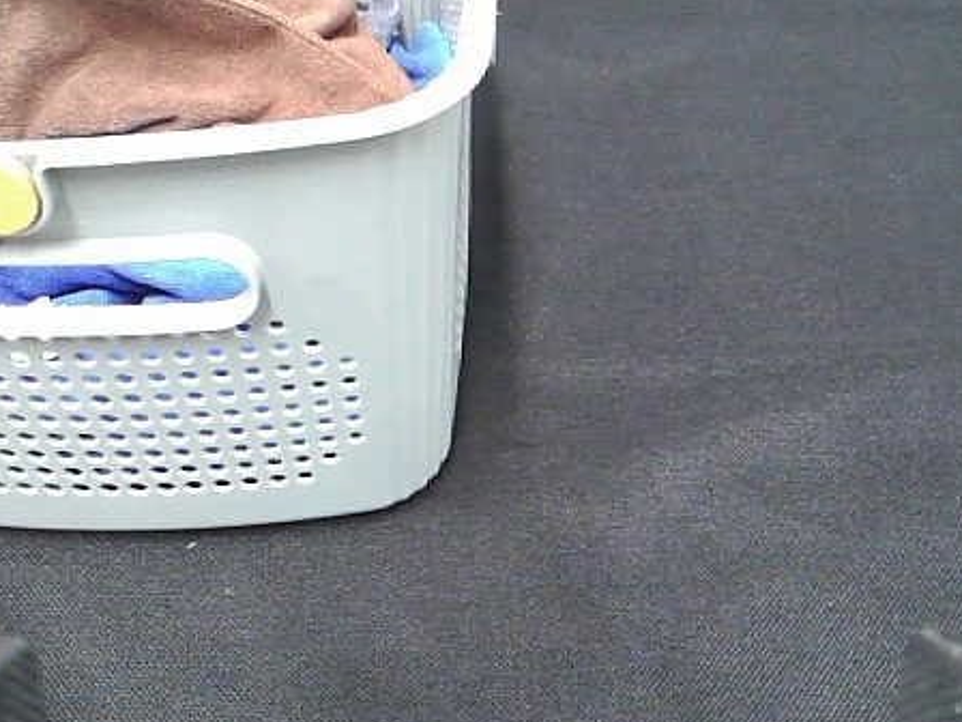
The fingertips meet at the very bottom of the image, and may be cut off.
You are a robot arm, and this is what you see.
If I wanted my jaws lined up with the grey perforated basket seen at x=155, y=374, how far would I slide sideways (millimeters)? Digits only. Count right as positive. -97
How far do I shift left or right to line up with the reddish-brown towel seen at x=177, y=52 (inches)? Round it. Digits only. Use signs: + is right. -5
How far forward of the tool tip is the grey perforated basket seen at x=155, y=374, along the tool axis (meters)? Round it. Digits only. 0.22
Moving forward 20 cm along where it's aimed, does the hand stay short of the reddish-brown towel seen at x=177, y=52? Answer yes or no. yes
